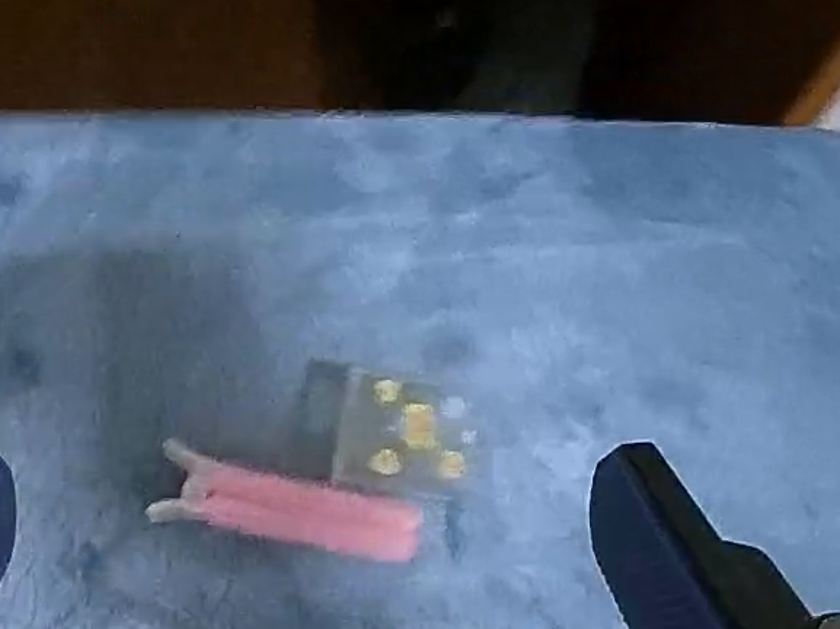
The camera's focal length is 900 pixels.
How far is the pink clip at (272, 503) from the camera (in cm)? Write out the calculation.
Real size ≈ 9.4 cm
Endpoints: (181, 485), (421, 533)
Size in pixels = √((421 − 181)² + (533 − 485)²) = 245 px
Depth = focal length × real size / size in pixels = 900 × 9.4 / 245 = 34.5 cm
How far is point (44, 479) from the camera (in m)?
0.338
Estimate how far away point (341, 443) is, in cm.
33.5
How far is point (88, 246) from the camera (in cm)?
39.2
